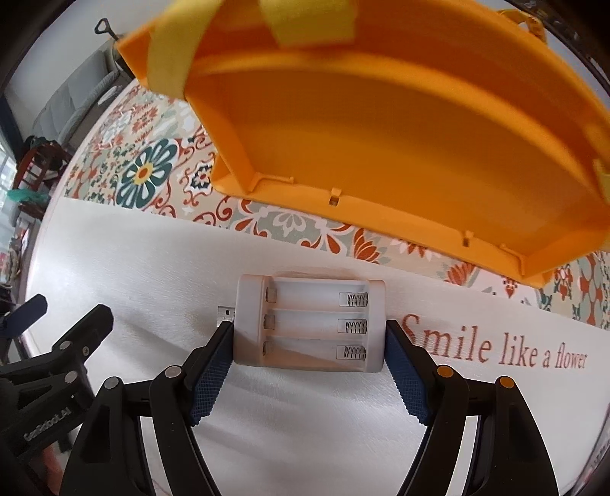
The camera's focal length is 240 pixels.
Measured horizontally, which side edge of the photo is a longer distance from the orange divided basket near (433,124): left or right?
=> left
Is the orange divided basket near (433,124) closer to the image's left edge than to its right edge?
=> no
